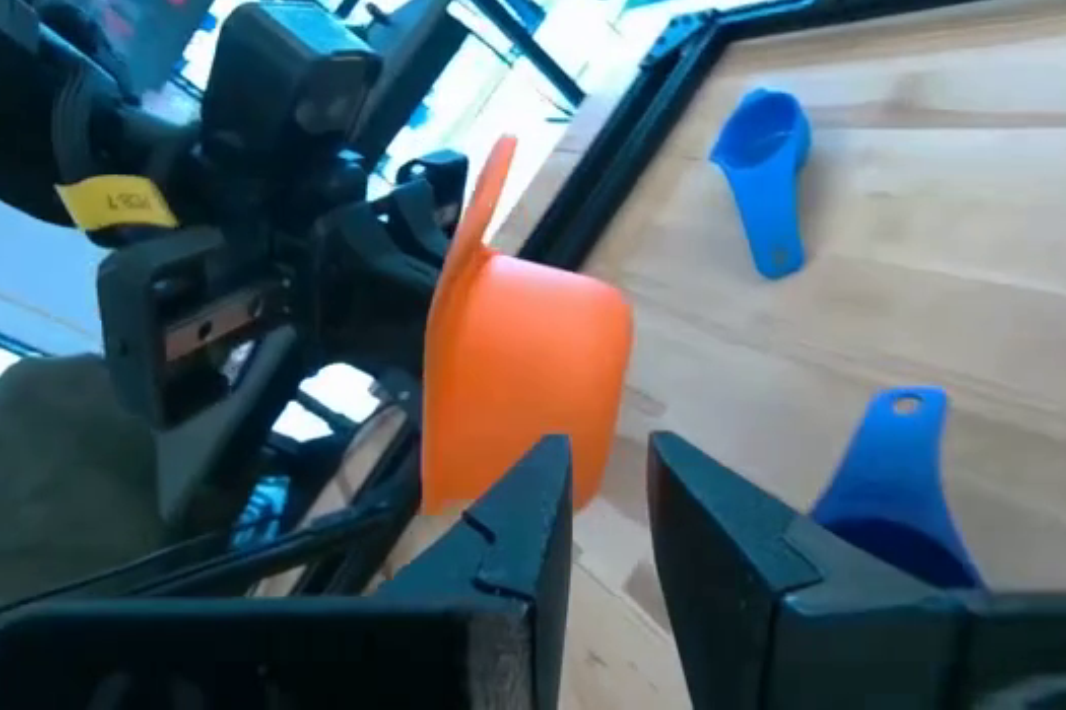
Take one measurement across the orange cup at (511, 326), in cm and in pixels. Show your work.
Real span ≈ 5.6 cm
Edges: (430, 324), (633, 329)
Span in pixels = √((633 - 430)² + (329 - 324)²) = 203 px
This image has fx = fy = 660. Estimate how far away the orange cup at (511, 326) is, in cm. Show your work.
Distance = focal length · real span / span in pixels = 660 · 5.6 / 203 = 18.2 cm
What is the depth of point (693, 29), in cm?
58.1
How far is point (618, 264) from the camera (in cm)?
51.8
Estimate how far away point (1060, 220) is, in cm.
29.4
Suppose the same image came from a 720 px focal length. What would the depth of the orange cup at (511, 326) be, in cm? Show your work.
Distance = focal length · real span / span in pixels = 720 · 5.6 / 203 = 19.9 cm
